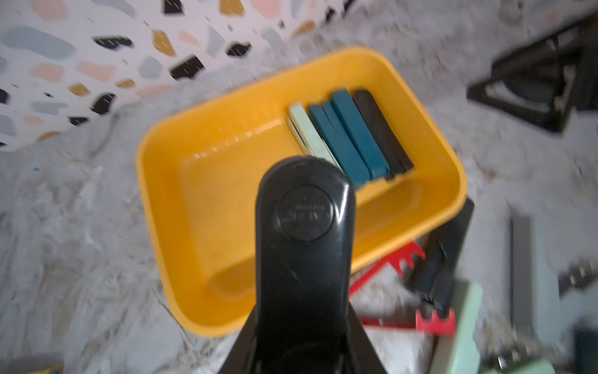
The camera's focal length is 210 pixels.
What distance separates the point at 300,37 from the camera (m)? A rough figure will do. Close to 0.40 m.
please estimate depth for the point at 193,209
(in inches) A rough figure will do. That's 12 in.
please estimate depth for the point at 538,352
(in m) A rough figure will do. It's roughly 0.25 m from the lens.
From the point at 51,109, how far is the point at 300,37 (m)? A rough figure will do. approx 0.42 m
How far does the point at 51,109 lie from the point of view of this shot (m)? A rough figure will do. Roughly 0.32 m.
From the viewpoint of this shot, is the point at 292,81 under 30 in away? Yes.
